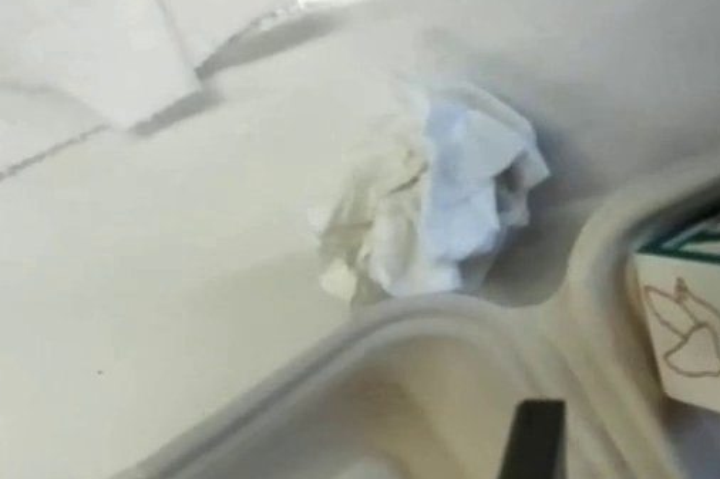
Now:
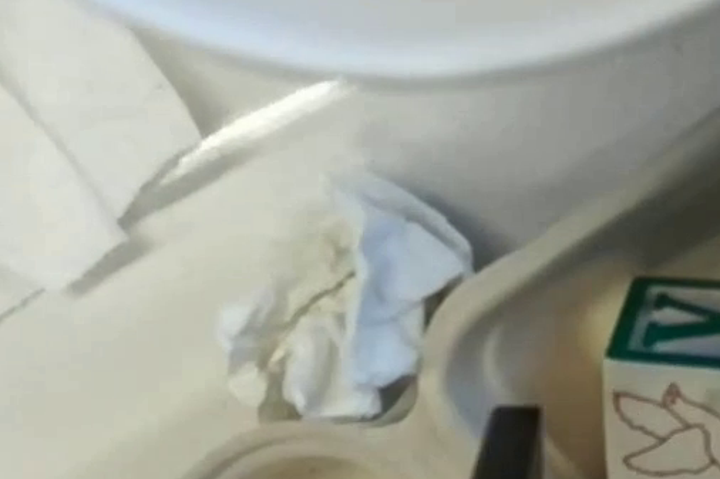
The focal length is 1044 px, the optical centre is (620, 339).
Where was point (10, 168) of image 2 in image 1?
[99, 0]
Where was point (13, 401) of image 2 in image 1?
[56, 231]
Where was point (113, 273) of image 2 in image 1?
[181, 120]
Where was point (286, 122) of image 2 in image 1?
[378, 0]
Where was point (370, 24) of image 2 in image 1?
out of view
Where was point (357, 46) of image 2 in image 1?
out of view
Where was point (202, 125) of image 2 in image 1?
out of view
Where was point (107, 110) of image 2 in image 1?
out of view
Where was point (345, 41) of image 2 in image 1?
out of view
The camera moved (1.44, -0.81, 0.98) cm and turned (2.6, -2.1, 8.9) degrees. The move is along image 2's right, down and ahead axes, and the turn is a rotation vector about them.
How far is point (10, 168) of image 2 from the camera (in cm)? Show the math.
In image 1: (99, 0)
Lens distortion: small
With the camera's turn undone = (99, 0) rotated by (-2.6, 2.1, -8.9) degrees = (111, 136)
Disparity in x = 111 - 10 = 101 px
Pixels from centre = 111 - 620 = -509 px
Depth = (focal length * move right - pixels from centre * move ahead) / disparity = (1044 * 1.44 - (-509) * 0.98) / 101 = (1503.36 - (-498.82)) / 101 = 2002.18 / 101 = 19.8 cm
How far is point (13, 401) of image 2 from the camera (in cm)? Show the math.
In image 1: (56, 231)
Lens distortion: small
With the camera's turn undone = (56, 231) rotated by (-2.6, 2.1, -8.9) degrees = (99, 364)
Disparity in x = 99 - 13 = 86 px
Pixels from centre = 99 - 620 = -521 px
Depth = (focal length * move right - pixels from centre * move ahead) / disparity = (1044 * 1.44 - (-521) * 0.98) / 86 = (1503.36 - (-510.58)) / 86 = 2013.94 / 86 = 23.4 cm
